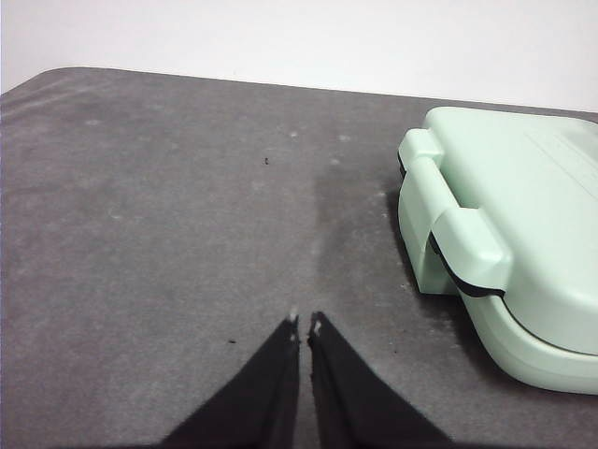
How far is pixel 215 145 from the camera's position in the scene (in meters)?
0.480

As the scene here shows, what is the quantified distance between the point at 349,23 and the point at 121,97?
34.5cm

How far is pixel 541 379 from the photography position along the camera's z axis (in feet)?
0.715

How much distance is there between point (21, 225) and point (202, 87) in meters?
0.384

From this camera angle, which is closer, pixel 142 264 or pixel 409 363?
pixel 409 363

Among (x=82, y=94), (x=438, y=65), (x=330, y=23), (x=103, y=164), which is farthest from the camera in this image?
(x=438, y=65)

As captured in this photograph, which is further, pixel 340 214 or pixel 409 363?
pixel 340 214

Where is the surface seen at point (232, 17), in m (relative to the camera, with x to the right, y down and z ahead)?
(-0.109, -0.305, 0.627)

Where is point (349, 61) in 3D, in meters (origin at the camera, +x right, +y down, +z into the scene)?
(0.069, -0.257, 0.667)

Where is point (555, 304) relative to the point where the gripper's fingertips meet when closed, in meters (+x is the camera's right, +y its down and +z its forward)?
(0.113, 0.007, 0.071)

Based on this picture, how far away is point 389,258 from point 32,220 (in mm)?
284

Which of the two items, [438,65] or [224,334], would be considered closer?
[224,334]

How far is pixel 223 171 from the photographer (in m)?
0.431

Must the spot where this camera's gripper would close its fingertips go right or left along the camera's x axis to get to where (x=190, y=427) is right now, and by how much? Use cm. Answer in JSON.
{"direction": "left", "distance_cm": 2.0}

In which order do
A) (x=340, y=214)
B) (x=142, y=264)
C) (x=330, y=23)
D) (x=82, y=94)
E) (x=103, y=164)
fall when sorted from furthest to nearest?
1. (x=330, y=23)
2. (x=82, y=94)
3. (x=103, y=164)
4. (x=340, y=214)
5. (x=142, y=264)

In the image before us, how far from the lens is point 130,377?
23.2 centimetres

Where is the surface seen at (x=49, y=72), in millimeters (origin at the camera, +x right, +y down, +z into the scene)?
(-386, -229, 640)

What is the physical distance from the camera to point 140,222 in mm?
347

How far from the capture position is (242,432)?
6.9 centimetres

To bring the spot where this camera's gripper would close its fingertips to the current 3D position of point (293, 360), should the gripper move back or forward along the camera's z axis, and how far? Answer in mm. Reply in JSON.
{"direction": "back", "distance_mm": 24}

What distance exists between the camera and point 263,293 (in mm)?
295

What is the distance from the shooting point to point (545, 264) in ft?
0.673

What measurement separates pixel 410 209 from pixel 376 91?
17.21 inches

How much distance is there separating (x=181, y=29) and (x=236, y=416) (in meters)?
0.670

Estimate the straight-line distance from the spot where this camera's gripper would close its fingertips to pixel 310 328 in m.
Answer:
0.151

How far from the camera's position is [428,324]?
11.19 inches

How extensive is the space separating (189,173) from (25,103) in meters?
0.275
